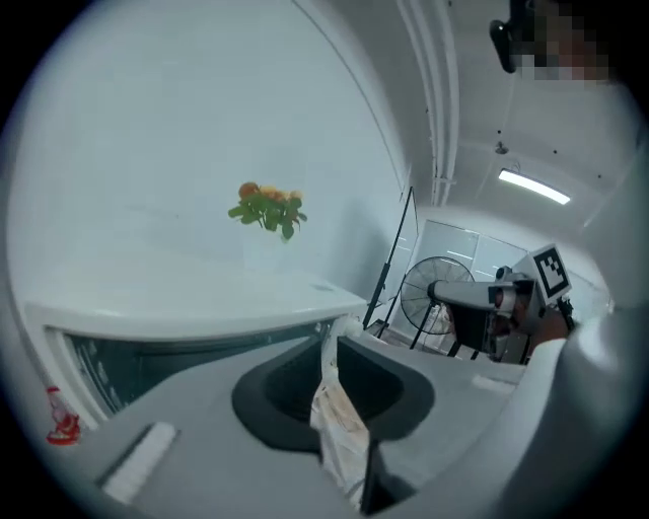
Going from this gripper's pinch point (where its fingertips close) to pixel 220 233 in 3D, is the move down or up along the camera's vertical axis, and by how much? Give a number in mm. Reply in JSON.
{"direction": "up", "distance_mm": 142}

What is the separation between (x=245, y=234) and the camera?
0.494m

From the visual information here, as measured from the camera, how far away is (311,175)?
0.633 m

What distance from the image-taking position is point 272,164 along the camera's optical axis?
477mm

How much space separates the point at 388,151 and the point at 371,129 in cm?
39.4

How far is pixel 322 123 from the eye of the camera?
0.563 m

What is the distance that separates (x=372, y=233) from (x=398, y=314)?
7.280 ft

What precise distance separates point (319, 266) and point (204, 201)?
0.650 meters

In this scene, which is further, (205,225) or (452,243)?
(452,243)

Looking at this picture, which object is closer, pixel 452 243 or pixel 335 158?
pixel 335 158

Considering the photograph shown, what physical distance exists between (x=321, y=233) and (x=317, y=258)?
0.144m

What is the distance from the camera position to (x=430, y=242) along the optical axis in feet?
8.331

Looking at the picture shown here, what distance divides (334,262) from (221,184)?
75.4 cm

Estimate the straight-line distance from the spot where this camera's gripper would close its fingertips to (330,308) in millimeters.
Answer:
100

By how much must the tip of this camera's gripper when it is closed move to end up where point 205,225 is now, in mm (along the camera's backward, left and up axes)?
(-269, 363, 161)

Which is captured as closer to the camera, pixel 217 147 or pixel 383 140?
pixel 217 147

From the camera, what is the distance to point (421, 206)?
8.789 feet

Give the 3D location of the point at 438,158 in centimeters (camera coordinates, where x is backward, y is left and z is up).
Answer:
(-146.1, -144.6, 131.7)

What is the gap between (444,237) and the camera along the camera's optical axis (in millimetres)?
2388

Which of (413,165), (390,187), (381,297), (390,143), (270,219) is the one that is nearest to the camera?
(270,219)

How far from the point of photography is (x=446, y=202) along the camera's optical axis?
2371 mm

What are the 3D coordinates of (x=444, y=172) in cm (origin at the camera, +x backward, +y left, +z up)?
(-165.4, -169.1, 126.1)

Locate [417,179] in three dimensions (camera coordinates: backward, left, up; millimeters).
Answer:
(-2236, -1601, 1425)

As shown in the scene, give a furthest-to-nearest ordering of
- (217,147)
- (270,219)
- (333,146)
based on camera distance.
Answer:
(333,146) > (217,147) > (270,219)

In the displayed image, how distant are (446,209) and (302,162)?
121.25 inches

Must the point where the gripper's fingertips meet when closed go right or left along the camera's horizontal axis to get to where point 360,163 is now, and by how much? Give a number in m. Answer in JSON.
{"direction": "right", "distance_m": 0.224}

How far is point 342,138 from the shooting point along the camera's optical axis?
69.0 cm
